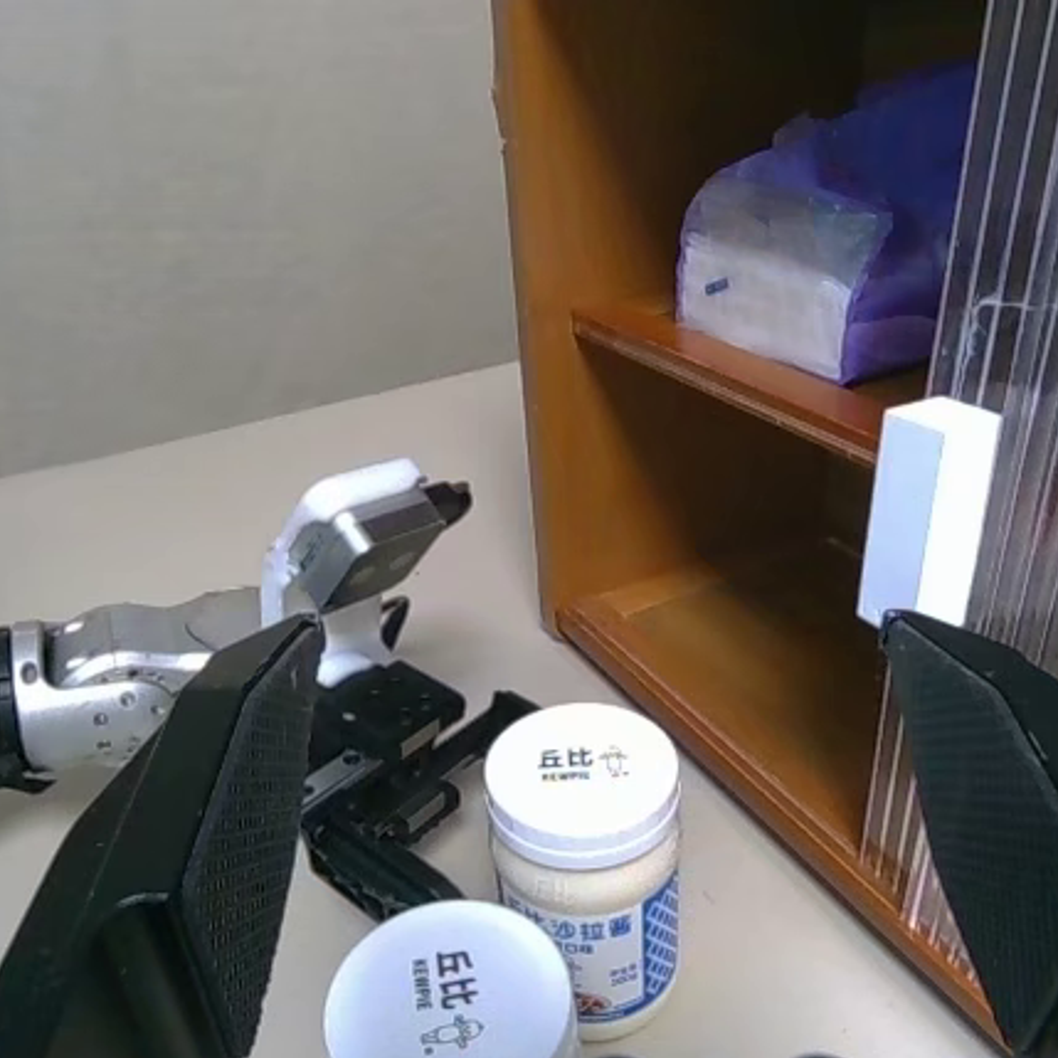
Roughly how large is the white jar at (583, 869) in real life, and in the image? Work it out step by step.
True size: about 9.3 cm
Edges: (583, 704), (583, 1039)
Size in pixels = 1039 - 704 = 335 px
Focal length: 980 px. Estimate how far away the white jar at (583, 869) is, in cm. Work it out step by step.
Distance = focal length * true size / size in pixels = 980 * 9.3 / 335 = 27.2 cm
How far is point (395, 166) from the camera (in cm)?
90.6
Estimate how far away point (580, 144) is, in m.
0.333
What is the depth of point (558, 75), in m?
0.320
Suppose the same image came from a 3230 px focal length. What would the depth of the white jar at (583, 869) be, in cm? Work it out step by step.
Distance = focal length * true size / size in pixels = 3230 * 9.3 / 335 = 89.7 cm
